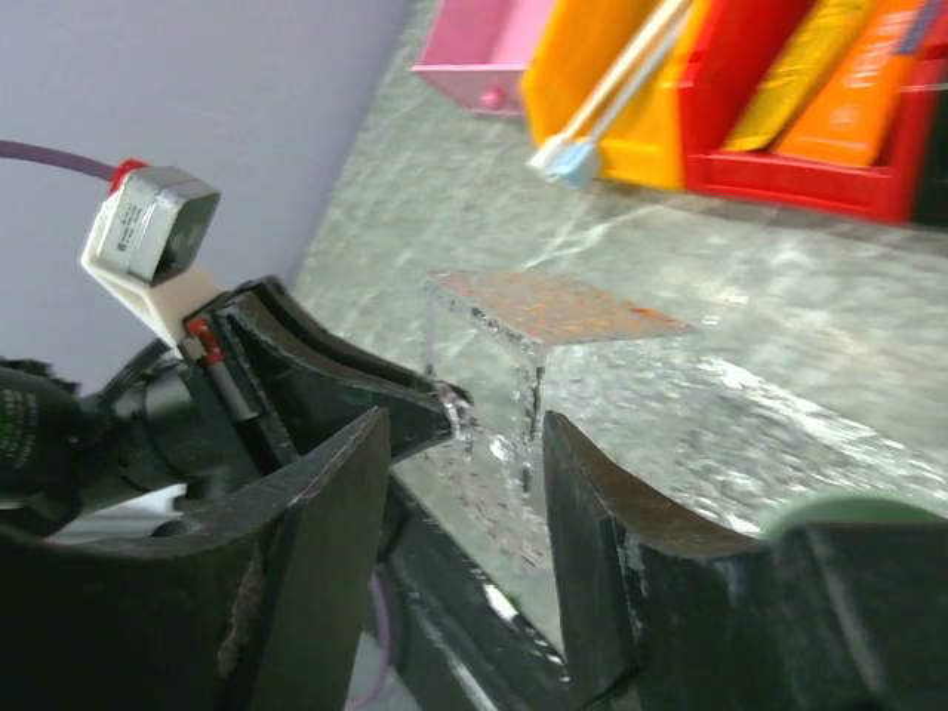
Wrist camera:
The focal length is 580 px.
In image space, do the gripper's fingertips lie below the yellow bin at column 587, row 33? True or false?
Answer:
true
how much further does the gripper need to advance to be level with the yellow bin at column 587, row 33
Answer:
~358mm
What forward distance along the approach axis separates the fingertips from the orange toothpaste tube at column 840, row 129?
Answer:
~192mm
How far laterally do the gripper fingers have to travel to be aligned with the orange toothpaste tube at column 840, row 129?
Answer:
right 183mm
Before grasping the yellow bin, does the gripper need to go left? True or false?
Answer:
false
